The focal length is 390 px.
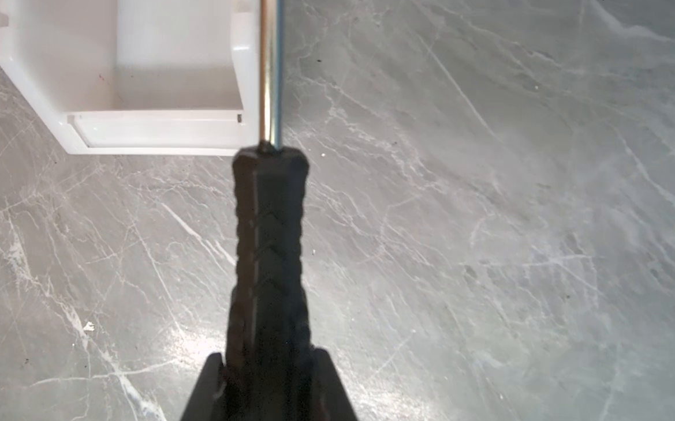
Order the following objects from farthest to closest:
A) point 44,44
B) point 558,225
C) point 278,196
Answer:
point 558,225
point 44,44
point 278,196

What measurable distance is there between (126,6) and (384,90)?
168 mm

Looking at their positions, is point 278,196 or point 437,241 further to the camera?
point 437,241

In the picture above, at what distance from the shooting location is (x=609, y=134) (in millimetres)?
219

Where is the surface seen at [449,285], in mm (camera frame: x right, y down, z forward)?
(57, 36, 231)

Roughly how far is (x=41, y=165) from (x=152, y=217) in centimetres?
8.7

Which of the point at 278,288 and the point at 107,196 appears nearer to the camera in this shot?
the point at 278,288

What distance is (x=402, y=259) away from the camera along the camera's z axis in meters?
0.230

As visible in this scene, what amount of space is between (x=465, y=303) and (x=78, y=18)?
0.836ft

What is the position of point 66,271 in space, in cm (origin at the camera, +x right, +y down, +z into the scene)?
(-17.8, 3.9, 23.8)

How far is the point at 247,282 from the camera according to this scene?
0.079m

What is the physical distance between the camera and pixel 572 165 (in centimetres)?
22.2

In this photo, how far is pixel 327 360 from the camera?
0.094 m

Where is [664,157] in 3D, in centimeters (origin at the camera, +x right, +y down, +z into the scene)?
(15.8, -2.7, 22.0)

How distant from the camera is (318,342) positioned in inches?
9.35

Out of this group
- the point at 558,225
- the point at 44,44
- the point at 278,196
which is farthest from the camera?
the point at 558,225

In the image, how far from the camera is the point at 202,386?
82mm

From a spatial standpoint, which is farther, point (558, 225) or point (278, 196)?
point (558, 225)

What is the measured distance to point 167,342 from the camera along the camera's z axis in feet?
0.790

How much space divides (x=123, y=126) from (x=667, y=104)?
27.2 centimetres

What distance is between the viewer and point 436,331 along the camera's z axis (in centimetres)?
23.4

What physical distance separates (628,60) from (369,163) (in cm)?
13.5

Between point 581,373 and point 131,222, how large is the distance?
0.259 meters
